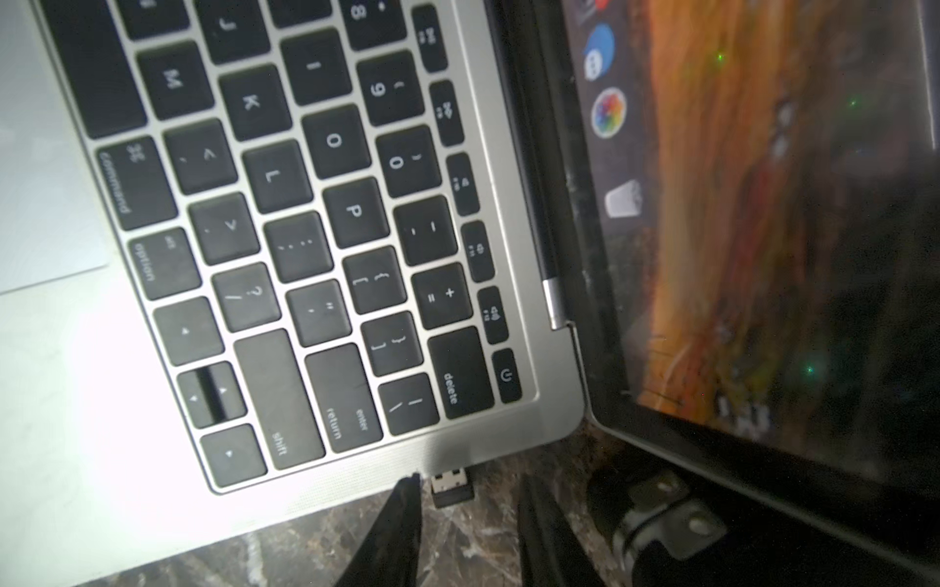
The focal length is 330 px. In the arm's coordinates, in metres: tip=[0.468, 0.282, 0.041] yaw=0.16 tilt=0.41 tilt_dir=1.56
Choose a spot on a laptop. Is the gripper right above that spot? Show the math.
Laptop: pixel (334, 216)
Spot straight below the gripper: (464, 462)
Gap right in the picture ≈ -0.040 m
Gap up in the picture ≈ 0.073 m
Picture right, in the arm's axes = (cos(yaw), sin(yaw)) = (cos(0.16), sin(0.16)) = (0.987, 0.159)
Picture up, in the arm's axes = (-sin(yaw), cos(yaw)) = (-0.159, 0.987)
Move = gap right × picture right + gap up × picture up = -0.040 × (0.987, 0.159) + 0.073 × (-0.159, 0.987) = (-0.051, 0.066) m
Goal = tip + move = (0.468, 0.282) + (-0.051, 0.066) = (0.417, 0.348) m
Distance to move = √((-0.051)² + 0.066²) = 0.083 m
Lined up (within 0.02 m)? 0.083 ≥ 0.02, so no
